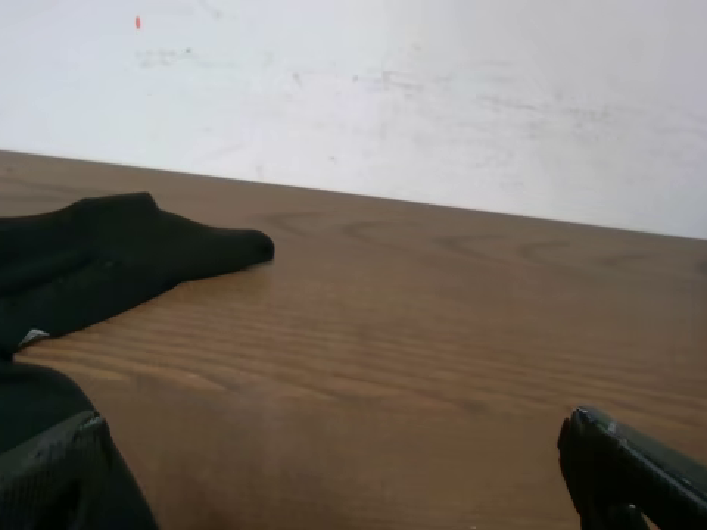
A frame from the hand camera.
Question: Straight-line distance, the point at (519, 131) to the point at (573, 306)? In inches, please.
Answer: Somewhere around 9.1 in.

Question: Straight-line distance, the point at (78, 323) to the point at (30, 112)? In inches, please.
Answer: Somewhere around 14.2 in.

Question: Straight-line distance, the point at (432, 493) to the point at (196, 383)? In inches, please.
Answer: Somewhere around 6.5 in.

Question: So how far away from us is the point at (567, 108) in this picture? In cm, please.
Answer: Roughly 57.3 cm from the viewpoint.

